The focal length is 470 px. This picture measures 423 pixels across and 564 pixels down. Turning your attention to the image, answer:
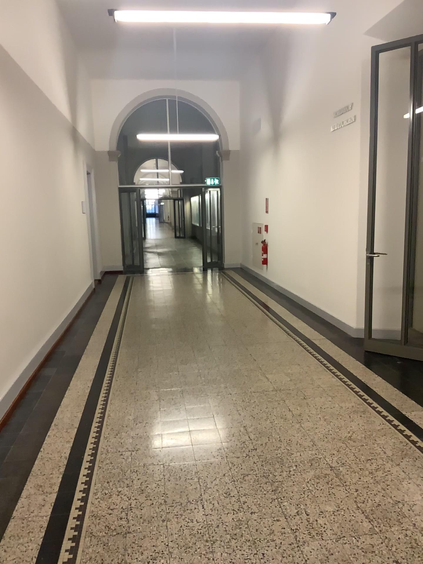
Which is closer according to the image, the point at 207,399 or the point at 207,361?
the point at 207,399

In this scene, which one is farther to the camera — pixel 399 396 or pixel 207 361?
pixel 207 361

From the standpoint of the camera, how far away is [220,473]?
2773mm

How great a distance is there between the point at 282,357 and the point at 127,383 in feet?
5.31

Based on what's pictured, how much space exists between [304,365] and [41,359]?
2627 mm

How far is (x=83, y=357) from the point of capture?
4.92m

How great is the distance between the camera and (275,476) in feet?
9.00

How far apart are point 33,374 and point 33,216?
1546mm

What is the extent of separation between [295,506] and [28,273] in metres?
3.17

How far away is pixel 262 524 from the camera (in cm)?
234

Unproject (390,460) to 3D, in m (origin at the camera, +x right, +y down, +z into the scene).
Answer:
(1.10, 1.13, 2.88)

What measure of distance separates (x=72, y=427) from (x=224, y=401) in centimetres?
119

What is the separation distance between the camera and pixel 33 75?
15.7 ft

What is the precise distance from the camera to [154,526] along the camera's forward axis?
2338mm

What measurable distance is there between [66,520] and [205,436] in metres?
1.10

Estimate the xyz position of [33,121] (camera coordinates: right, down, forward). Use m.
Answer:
(-1.79, -1.56, 4.73)

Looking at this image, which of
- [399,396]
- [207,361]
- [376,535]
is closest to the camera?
[376,535]

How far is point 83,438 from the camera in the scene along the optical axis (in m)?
3.24

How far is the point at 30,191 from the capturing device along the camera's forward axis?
15.1 feet

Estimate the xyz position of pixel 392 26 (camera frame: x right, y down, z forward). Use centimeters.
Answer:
(179, -246, 463)

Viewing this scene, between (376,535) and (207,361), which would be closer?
(376,535)

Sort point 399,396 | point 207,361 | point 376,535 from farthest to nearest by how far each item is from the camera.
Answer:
point 207,361, point 399,396, point 376,535

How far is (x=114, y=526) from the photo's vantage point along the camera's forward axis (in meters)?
2.34
